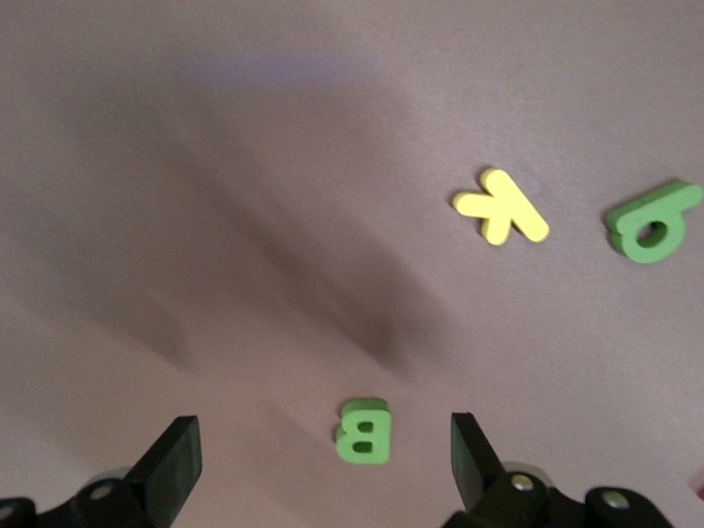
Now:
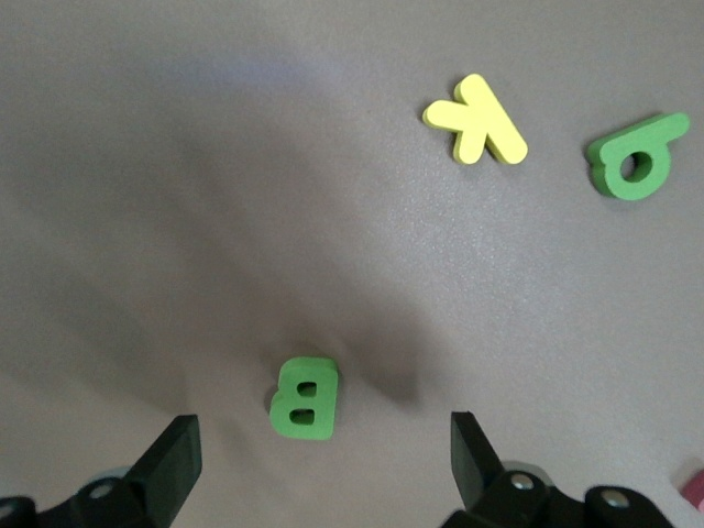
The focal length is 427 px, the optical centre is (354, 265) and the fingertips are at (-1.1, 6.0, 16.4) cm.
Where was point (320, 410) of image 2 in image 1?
[377, 442]
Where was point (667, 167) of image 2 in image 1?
[681, 232]
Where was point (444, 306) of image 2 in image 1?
[479, 355]
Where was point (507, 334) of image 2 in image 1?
[536, 373]
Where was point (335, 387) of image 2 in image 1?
[389, 425]
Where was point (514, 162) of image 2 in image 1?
[537, 240]
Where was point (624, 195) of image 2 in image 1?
[640, 258]
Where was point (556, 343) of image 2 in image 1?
[580, 377]
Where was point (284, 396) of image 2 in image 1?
[347, 432]
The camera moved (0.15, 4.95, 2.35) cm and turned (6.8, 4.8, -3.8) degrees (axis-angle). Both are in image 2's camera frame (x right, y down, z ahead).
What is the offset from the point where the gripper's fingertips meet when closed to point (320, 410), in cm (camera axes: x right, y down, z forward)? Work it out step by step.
In image 1: (377, 442)
Lens distortion: small
Without the rotation = (377, 442) rotated by (-6.8, -4.8, 3.8) degrees = (327, 505)
Disparity in y = 505 − 410 = 95 px
Pixels from centre = 505 − 265 = 240 px
Depth = (focal length × move down − pixels from centre × move ahead) / disparity = (427 × 4.95 − 240 × 2.35) / 95 = (2113.65 − 564) / 95 = 1549.65 / 95 = 16.3 cm
Right of the camera = (x − centre x) × depth / focal length = (320 − 354) × 16.3 / 427 = -1.3 cm
Down from the camera = (y − centre y) × depth / focal length = (410 − 265) × 16.3 / 427 = 5.5 cm
From the fingertips = (right, down, depth) − fingertips = (-1.3, 5.5, 16.3) − (-1.1, 6.0, 16.4) = (-0.2, -0.5, -0.1) cm
Between the fingers? yes
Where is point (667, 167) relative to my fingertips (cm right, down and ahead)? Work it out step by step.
In image 1: (681, 232)
Lens distortion: small
Without the rotation = (681, 232) rotated by (-6.8, -4.8, 3.8) degrees = (628, 303)
Disparity in y = 303 − 167 = 136 px
Pixels from centre = 303 − 265 = 38 px
Depth = (focal length × move down − pixels from centre × move ahead) / disparity = (427 × 4.95 − 38 × 2.35) / 136 = (2113.65 − 89.3) / 136 = 2024.35 / 136 = 14.9 cm
Right of the camera ≈ 11.1 cm
Down from the camera ≈ -3.5 cm
From the fingertips = (right, down, depth) − fingertips = (11.1, -3.5, 14.9) − (-1.1, 6.0, 16.4) = (12.2, -9.5, -1.5) cm
Between the fingers? no
